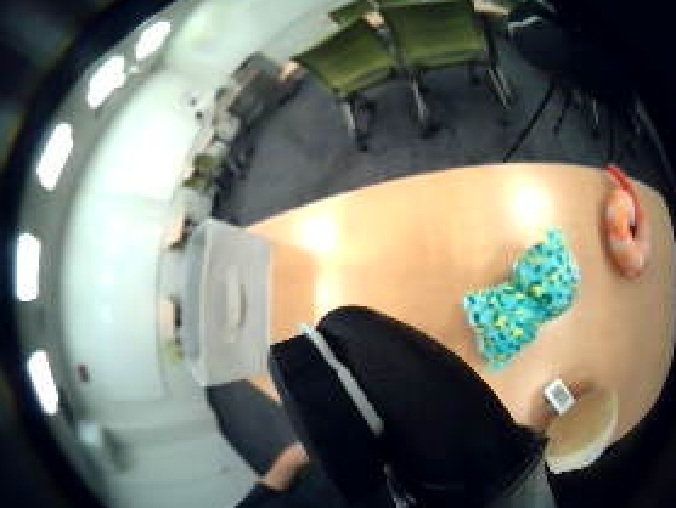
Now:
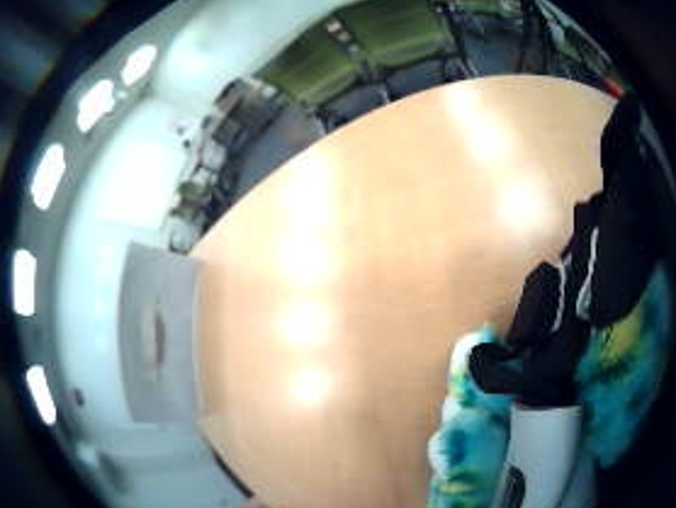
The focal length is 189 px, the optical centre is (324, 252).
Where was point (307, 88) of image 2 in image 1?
[342, 77]
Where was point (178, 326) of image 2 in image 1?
[256, 294]
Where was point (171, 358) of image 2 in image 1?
[249, 321]
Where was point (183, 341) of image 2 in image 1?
[259, 306]
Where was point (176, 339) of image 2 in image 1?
[254, 305]
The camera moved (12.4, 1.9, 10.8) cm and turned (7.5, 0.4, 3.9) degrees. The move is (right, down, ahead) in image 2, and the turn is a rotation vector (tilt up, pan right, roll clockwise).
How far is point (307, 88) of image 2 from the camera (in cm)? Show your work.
Match in image 1: (342, 77)
Lens distortion: too large to triangulate
Depth by eye ≈ 82.4 cm
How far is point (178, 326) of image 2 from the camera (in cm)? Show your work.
Match in image 1: (256, 294)
Lens distortion: too large to triangulate
Depth by eye ≈ 28.0 cm
